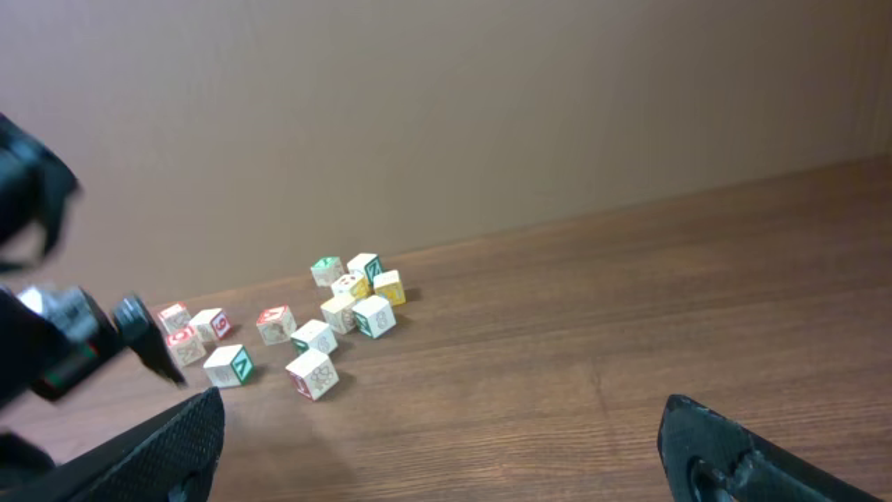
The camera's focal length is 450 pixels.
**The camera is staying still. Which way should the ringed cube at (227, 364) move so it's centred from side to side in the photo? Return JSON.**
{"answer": "right"}

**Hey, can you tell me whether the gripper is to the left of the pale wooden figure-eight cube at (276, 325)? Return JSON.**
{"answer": false}

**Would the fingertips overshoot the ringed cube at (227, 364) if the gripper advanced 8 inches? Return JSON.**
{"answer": false}

